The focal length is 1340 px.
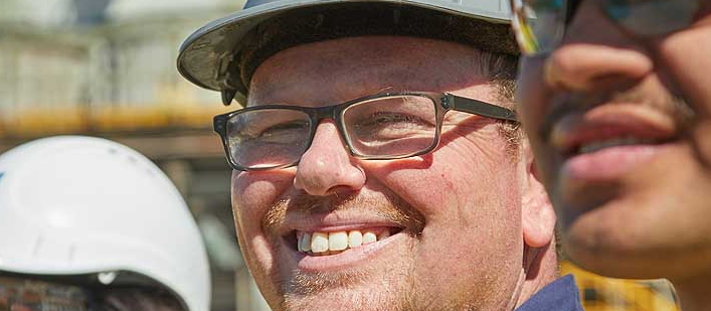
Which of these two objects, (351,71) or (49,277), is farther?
(49,277)

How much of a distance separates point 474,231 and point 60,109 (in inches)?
733

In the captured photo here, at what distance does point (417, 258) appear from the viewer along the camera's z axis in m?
2.74

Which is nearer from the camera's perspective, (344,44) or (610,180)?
(610,180)

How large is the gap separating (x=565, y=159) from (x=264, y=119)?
4.26 feet

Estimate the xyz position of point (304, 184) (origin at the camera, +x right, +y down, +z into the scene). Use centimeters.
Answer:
(-11, 6, 283)

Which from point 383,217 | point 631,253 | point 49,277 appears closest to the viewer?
point 631,253

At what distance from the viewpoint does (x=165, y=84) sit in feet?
66.9

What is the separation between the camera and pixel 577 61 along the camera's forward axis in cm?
173

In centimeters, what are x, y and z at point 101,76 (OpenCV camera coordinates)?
(-404, -125, 2133)

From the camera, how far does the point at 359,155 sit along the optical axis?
2.80m

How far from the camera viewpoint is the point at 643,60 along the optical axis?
1677mm

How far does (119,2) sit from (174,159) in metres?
4.90

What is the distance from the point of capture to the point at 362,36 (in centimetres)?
291

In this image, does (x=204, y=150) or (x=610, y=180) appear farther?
(x=204, y=150)

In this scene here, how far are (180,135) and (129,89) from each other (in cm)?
248

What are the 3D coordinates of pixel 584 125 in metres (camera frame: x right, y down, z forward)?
(0.30, -0.04, 1.74)

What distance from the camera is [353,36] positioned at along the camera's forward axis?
115 inches

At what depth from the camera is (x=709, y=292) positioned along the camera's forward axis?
177 cm

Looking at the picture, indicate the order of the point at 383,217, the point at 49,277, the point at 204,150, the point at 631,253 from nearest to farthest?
the point at 631,253
the point at 383,217
the point at 49,277
the point at 204,150

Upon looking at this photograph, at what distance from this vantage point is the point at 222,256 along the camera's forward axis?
1986 cm

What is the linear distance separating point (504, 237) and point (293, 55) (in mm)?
626

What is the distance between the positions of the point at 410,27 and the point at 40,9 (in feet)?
69.9
